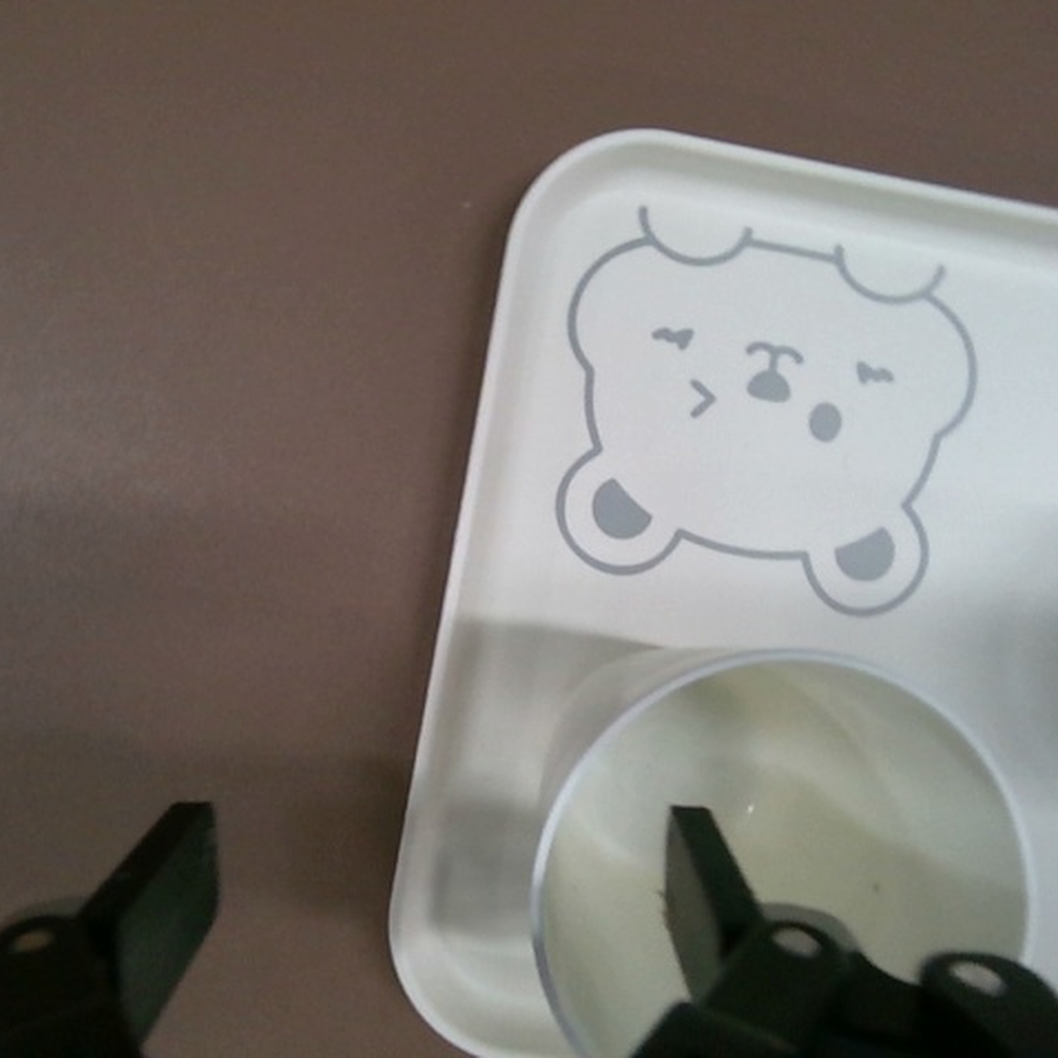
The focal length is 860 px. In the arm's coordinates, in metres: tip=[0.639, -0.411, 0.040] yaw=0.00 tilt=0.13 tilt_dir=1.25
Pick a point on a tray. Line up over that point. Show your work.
Tray: pixel (488, 550)
Where the gripper would land: (444, 803)
Offset right in the picture ≈ 0.011 m
Offset up in the picture ≈ 0.060 m
Picture right, in the arm's axes = (cos(yaw), sin(yaw)) = (cos(0.00), sin(0.00)) = (1.000, 0.000)
Picture up, in the arm's axes = (-sin(yaw), cos(yaw)) = (0.000, 1.000)
Move = offset right × picture right + offset up × picture up = 0.011 × (1.000, 0.000) + 0.060 × (0.000, 1.000) = (0.011, 0.060) m
New position = tip + move = (0.639, -0.411) + (0.011, 0.060) = (0.650, -0.351) m
Distance to move = √(0.011² + 0.060²) = 0.061 m
Already lined up (within 0.02 m)? 0.061 ≥ 0.02, so no
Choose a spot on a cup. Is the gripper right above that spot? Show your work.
Cup: pixel (822, 837)
Where the gripper would land: (444, 803)
Offset right in the picture ≈ 0.083 m
Offset up in the picture ≈ -0.005 m
Picture right, in the arm's axes = (cos(yaw), sin(yaw)) = (cos(0.00), sin(0.00)) = (1.000, 0.000)
Picture up, in the arm's axes = (-sin(yaw), cos(yaw)) = (0.000, 1.000)
Move = offset right × picture right + offset up × picture up = 0.083 × (1.000, 0.000) + (-0.005) × (0.000, 1.000) = (0.083, -0.005) m
New position = tip + move = (0.639, -0.411) + (0.083, -0.005) = (0.722, -0.416) m
Distance to move = √(0.083² + (-0.005)²) = 0.083 m
Lined up (within 0.02 m)? 0.083 ≥ 0.02, so no
